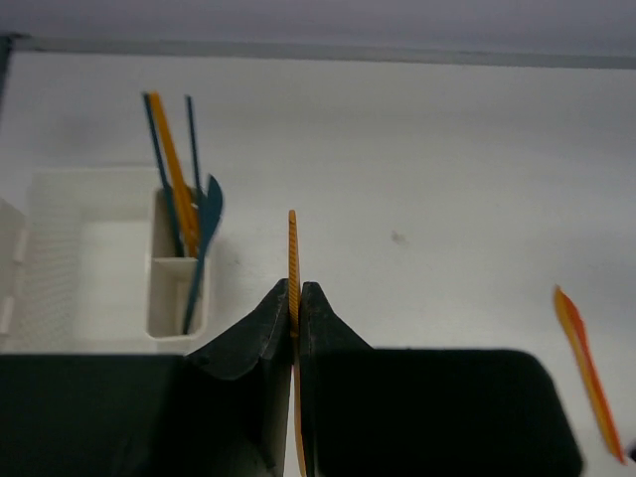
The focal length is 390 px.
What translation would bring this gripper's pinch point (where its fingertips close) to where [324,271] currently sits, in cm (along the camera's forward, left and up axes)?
(30.0, -1.7, -1.5)

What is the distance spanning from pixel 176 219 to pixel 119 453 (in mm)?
328

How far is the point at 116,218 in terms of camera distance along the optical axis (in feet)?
1.447

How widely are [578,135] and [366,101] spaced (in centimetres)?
30.1

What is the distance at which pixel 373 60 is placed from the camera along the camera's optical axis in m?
0.543

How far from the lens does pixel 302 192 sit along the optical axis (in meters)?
0.475

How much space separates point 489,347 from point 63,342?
18.01 inches

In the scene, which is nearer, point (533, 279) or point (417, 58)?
point (533, 279)

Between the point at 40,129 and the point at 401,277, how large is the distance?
473 millimetres

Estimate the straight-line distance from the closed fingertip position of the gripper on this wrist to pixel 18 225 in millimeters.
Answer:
305

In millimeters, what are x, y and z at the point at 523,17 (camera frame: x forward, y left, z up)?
(514, -280, 304)

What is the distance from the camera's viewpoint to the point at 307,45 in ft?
1.782

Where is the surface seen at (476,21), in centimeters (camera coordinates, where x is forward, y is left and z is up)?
(51.9, -21.9, 30.2)

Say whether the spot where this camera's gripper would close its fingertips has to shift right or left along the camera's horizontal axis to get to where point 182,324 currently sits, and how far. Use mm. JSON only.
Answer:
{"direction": "left", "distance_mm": 122}

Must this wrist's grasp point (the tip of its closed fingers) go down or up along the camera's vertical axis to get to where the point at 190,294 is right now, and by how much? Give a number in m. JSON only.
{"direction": "down", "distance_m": 0.025}

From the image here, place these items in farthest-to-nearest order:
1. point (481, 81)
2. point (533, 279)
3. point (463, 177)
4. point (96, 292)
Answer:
point (481, 81), point (463, 177), point (533, 279), point (96, 292)

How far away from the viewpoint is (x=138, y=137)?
1.567ft

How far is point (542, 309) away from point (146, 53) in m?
0.604

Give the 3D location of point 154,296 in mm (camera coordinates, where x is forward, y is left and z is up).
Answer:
(307, 127, -41)

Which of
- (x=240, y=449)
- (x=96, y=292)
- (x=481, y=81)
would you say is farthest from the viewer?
(x=481, y=81)

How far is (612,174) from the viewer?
1.704 ft

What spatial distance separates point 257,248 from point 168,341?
18.3cm

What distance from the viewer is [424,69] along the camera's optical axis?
0.543m

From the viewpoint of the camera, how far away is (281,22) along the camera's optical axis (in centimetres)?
51.1

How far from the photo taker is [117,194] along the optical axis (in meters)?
0.405

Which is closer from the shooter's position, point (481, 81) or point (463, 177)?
point (463, 177)

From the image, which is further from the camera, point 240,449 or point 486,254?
point 486,254
